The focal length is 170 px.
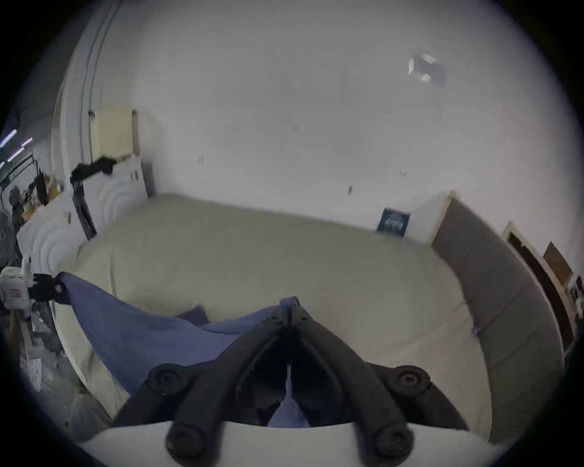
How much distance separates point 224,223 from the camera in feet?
2.710

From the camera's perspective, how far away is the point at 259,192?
1040 millimetres

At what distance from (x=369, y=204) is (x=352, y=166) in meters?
0.240

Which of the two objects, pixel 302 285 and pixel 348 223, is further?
pixel 348 223

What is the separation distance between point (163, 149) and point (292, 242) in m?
1.278

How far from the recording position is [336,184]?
909 millimetres

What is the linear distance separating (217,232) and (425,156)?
1149mm

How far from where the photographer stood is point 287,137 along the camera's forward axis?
835 mm

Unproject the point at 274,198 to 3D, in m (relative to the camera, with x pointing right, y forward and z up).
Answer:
(-0.109, 1.036, 0.218)

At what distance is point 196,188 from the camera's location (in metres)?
1.132

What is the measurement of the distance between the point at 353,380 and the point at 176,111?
1.482 meters

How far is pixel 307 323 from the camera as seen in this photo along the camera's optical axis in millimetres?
86

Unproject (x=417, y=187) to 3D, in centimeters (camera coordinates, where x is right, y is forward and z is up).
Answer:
(70.6, 78.9, 26.2)

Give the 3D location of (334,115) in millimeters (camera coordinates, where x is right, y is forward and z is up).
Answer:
(213, 723, 594)

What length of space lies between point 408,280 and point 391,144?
0.668 meters

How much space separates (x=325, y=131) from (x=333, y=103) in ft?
0.522

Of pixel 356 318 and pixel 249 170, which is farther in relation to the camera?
pixel 249 170

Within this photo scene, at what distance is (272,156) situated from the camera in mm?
907

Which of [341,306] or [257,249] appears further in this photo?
[257,249]

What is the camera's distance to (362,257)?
70.0 centimetres

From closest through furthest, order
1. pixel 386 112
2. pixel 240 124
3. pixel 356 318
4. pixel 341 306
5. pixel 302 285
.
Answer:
1. pixel 356 318
2. pixel 341 306
3. pixel 302 285
4. pixel 386 112
5. pixel 240 124

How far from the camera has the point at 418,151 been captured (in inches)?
27.26

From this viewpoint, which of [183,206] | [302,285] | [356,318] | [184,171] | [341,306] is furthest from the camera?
[184,171]
